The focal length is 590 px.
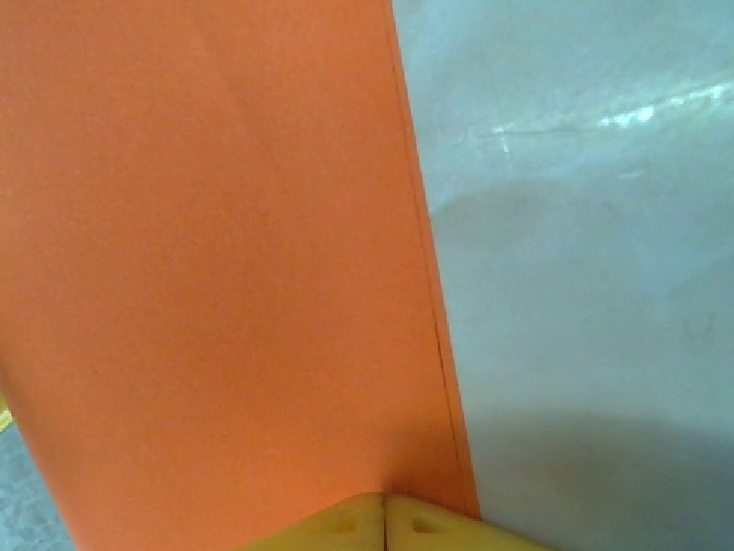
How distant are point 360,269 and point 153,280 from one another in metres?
0.049

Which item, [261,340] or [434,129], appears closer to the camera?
[434,129]

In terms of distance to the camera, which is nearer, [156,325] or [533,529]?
[533,529]

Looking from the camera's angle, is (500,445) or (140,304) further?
(140,304)

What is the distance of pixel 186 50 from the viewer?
8.7 cm

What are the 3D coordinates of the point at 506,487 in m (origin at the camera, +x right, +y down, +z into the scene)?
(0.018, 0.027, 0.073)

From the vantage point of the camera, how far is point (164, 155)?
9.7 cm

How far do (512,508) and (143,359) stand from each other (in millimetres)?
80

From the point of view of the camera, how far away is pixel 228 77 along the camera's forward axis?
83 millimetres

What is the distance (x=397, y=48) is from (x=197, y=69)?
0.115 feet

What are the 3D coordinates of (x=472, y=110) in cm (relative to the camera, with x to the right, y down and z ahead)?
(1.1, -1.7, 6.1)

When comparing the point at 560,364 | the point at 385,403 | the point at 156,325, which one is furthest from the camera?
the point at 156,325

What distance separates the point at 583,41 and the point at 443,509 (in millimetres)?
62

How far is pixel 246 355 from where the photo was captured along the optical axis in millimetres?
99

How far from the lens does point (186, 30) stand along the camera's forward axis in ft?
0.281

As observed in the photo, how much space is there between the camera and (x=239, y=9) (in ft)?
0.257

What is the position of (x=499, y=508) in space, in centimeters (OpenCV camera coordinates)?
(1.7, 3.0, 7.5)

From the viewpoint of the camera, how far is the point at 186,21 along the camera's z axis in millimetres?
85

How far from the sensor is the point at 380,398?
0.083 meters

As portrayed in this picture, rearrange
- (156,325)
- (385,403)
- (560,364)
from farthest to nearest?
1. (156,325)
2. (385,403)
3. (560,364)

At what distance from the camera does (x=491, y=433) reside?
7.2 centimetres

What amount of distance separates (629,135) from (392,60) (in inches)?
1.09
